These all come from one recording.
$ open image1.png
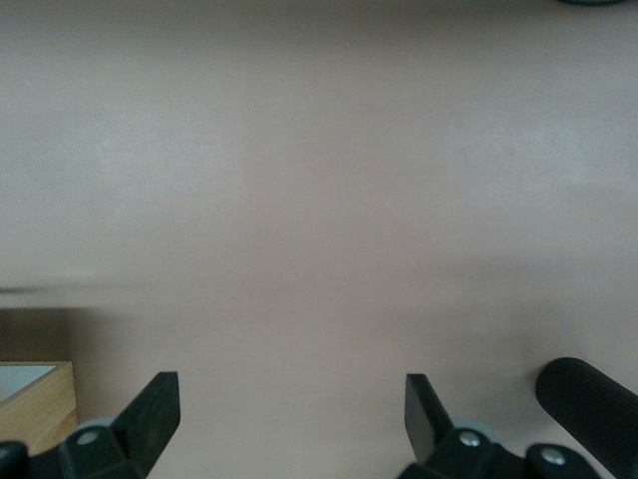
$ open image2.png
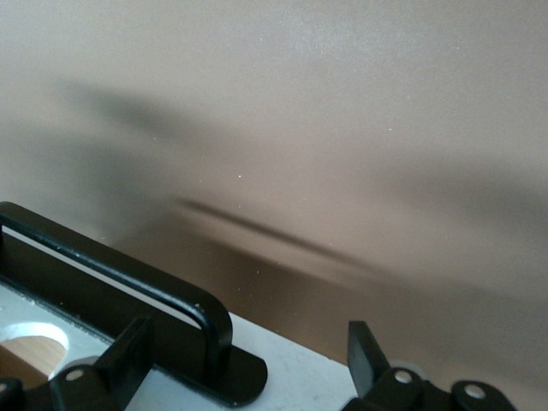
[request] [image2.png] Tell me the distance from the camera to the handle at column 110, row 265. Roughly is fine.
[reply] Roughly 15cm.
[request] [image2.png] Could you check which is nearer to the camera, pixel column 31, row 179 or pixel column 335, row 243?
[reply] Pixel column 335, row 243.
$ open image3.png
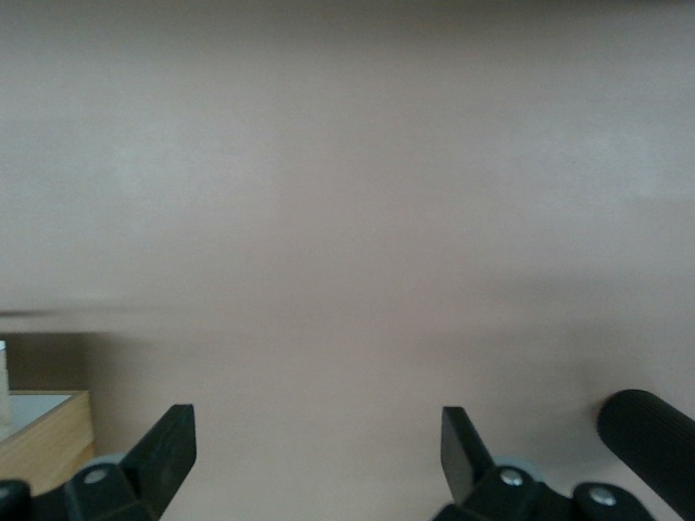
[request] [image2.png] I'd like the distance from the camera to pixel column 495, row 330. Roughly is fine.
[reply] Roughly 24cm.
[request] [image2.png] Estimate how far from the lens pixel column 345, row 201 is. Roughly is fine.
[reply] Roughly 26cm.
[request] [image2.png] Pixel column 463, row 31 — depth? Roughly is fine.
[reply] Roughly 20cm.
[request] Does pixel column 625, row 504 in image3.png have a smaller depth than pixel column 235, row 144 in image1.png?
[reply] Yes.
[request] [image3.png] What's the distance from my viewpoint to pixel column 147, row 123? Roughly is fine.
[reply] Roughly 53cm.
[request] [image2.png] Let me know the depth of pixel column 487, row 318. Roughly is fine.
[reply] Roughly 24cm.
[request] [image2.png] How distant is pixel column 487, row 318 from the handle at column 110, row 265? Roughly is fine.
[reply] Roughly 26cm.
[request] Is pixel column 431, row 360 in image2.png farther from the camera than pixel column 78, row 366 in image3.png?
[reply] No.
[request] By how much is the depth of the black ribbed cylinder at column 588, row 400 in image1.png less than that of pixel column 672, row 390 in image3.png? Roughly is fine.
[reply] 8cm.
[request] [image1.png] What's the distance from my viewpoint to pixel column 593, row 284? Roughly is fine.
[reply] Roughly 57cm.
